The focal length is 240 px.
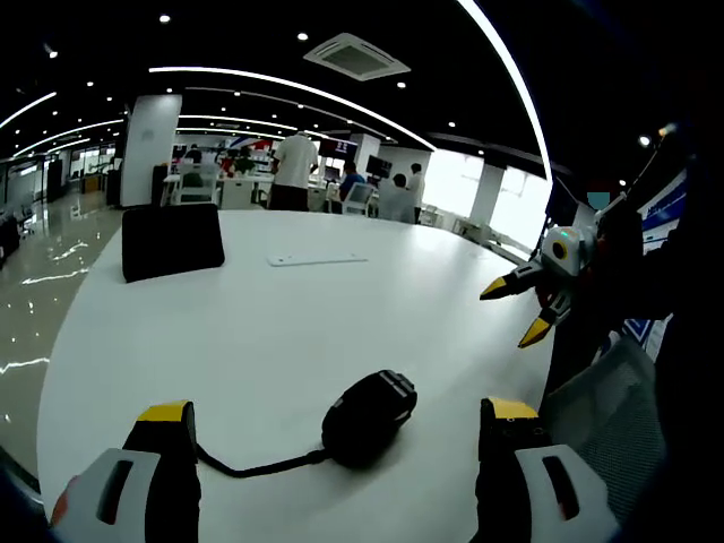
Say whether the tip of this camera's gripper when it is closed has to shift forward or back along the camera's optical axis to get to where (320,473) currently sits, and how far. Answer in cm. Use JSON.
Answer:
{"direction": "forward", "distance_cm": 5.1}

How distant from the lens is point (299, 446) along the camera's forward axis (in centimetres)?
18.8

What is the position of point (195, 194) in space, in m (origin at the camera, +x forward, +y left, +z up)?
(2.303, 1.836, 1.091)

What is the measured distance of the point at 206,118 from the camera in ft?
14.829

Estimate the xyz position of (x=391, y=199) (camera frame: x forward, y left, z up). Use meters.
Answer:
(1.949, -0.368, 0.733)

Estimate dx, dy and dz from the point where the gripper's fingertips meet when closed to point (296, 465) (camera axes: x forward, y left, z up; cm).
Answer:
(5.2, 5.0, -10.3)

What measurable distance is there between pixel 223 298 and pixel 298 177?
8.745 ft

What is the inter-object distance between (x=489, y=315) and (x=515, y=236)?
507.1 cm

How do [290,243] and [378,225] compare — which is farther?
[378,225]

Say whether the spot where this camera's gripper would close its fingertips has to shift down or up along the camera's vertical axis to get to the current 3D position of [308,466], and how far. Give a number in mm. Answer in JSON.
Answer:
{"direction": "down", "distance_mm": 105}

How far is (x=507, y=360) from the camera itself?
37.9 cm

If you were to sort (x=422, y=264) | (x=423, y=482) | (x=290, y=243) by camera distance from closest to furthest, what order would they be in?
(x=423, y=482)
(x=290, y=243)
(x=422, y=264)

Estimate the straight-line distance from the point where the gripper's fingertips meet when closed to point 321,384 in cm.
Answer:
16.6

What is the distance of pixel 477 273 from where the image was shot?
89.6 centimetres

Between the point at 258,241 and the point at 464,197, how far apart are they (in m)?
5.816

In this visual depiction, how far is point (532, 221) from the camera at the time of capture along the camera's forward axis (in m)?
3.907

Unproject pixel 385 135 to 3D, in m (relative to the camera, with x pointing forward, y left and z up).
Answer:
(5.691, -1.005, 4.159)

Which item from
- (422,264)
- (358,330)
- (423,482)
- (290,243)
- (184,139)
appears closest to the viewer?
(423,482)

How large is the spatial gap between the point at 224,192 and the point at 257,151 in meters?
3.328

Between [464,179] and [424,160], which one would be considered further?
[424,160]

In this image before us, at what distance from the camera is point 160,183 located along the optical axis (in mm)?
3331

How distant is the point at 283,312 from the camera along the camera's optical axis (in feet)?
1.230

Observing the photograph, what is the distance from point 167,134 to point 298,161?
343.8 cm

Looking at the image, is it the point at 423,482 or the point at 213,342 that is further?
the point at 213,342

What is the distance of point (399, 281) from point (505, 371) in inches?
13.54

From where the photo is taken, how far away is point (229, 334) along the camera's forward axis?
0.297 meters

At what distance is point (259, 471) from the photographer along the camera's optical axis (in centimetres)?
15.2
